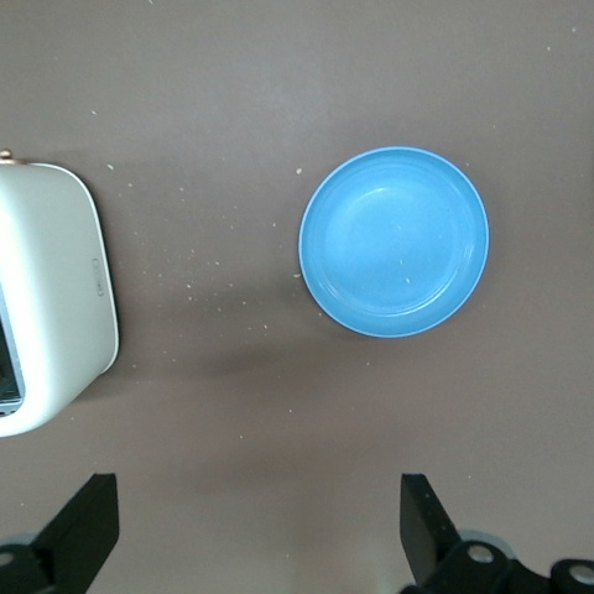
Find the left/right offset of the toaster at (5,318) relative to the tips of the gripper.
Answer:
It comes to 8.3 inches to the left.
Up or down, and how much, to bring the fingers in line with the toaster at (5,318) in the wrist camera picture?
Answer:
Roughly 1.2 inches up.
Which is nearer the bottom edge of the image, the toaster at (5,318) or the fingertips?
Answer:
The fingertips are nearer the bottom of the image than the toaster at (5,318).
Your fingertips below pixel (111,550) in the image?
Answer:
No.
